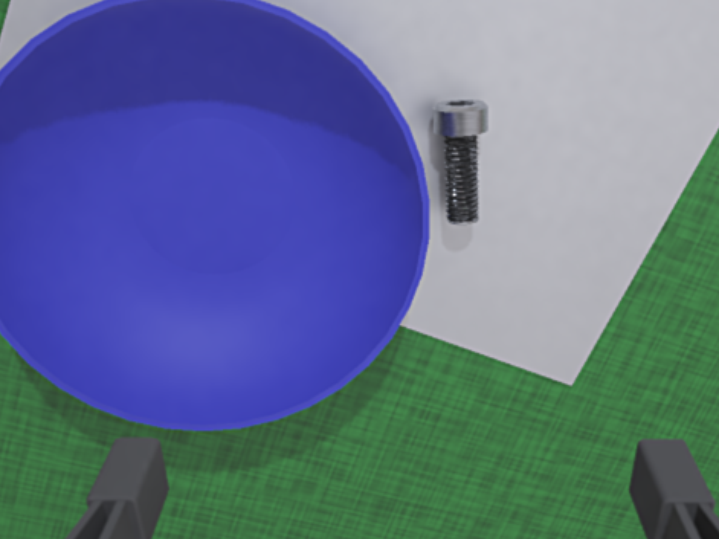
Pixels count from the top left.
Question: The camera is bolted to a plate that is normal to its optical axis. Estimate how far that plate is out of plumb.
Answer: approx. 68°

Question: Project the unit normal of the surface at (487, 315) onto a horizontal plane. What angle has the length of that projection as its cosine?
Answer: approx. 90°

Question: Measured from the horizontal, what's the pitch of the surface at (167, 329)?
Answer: approx. 37°

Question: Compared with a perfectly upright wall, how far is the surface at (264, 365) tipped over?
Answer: approx. 40°

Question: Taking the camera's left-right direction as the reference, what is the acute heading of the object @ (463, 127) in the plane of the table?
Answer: approx. 86°

